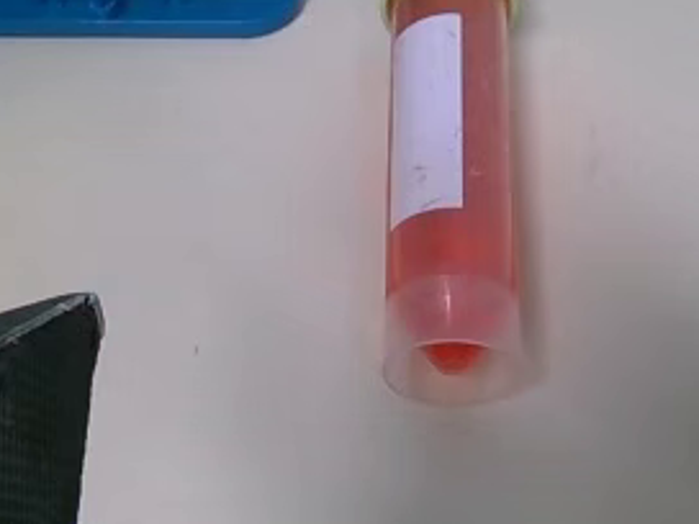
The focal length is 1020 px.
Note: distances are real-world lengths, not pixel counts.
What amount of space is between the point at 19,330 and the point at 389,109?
187mm

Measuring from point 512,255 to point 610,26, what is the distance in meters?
0.094

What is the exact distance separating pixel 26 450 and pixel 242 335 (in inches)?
5.61

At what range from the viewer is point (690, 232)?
235 millimetres

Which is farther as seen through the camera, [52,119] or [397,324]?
[52,119]

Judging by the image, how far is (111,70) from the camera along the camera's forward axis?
0.898 ft

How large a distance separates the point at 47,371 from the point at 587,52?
0.214 m

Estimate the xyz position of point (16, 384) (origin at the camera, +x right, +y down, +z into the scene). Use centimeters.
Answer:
(-2.6, 1.0, 7.9)

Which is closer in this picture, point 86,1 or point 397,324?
point 397,324

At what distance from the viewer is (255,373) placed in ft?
0.708

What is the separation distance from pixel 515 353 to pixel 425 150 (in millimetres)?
48

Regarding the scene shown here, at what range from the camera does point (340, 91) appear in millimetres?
265

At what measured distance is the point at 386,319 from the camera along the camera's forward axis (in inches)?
8.35

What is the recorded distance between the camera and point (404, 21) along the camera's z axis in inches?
9.67

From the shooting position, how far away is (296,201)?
24.3 centimetres

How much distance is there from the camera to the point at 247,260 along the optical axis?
0.767ft

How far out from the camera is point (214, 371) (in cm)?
21.7

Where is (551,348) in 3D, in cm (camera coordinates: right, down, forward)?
(4.3, 1.8, 21.8)

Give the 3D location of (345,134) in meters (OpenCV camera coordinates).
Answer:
(-0.001, -0.032, 0.256)

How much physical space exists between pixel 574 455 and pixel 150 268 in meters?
0.102
